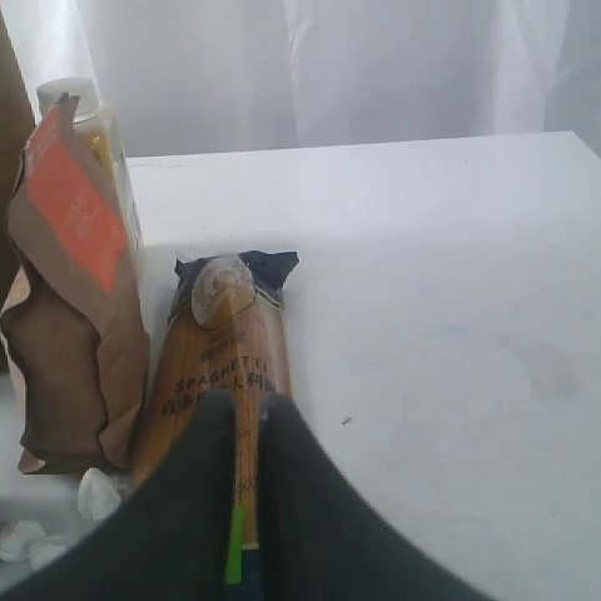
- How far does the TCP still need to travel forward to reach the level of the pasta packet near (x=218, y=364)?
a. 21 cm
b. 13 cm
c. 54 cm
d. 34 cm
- a
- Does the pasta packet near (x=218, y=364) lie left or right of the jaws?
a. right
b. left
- b
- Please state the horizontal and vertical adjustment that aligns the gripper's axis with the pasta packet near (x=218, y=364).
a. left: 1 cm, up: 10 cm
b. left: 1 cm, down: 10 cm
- b
